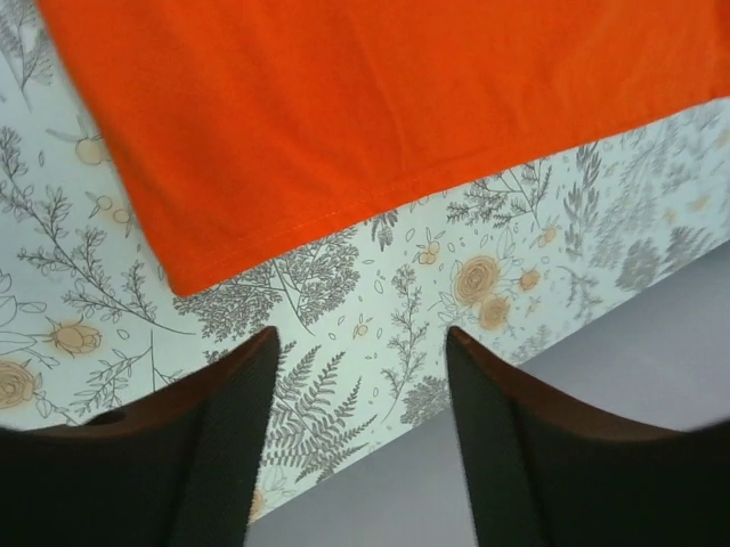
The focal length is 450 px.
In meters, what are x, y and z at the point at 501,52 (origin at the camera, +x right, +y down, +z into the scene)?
(0.077, -0.128, 0.252)

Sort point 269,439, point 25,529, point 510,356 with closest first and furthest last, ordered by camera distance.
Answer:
point 25,529 < point 269,439 < point 510,356

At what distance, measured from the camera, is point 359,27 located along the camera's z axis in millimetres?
214

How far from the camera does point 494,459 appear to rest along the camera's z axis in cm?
9.1

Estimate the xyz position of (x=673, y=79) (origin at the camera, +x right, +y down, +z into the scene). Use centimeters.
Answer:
(22.6, -14.7, 32.5)

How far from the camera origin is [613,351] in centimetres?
42.8

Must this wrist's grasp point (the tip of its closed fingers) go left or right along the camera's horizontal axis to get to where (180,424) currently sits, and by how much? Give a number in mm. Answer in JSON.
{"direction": "left", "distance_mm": 28}

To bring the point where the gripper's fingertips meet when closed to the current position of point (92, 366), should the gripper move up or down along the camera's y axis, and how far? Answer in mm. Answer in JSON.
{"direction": "down", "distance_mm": 26}

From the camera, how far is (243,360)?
11.0 centimetres

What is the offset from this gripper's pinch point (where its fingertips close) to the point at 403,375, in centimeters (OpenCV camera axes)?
(3.0, 5.3, 18.6)

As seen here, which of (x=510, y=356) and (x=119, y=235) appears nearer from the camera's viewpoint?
(x=119, y=235)

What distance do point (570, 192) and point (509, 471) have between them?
29.6 cm

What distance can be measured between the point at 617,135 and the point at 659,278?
19.0 centimetres

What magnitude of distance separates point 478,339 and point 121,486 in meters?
0.325

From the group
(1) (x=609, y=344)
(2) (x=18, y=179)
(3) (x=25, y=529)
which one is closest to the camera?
(3) (x=25, y=529)

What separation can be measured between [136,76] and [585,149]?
0.942 ft

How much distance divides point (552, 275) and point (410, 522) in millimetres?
226

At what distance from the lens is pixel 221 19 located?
0.187 m

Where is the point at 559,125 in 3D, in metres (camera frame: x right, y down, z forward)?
(0.129, -0.102, 0.296)

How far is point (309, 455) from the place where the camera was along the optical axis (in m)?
0.328

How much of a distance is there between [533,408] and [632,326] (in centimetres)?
43.6

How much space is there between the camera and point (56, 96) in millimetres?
176

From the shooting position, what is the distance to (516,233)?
0.324m

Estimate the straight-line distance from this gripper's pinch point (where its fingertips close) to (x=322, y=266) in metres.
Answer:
0.120

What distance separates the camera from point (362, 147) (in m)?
0.238

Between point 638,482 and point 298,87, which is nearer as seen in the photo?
point 638,482
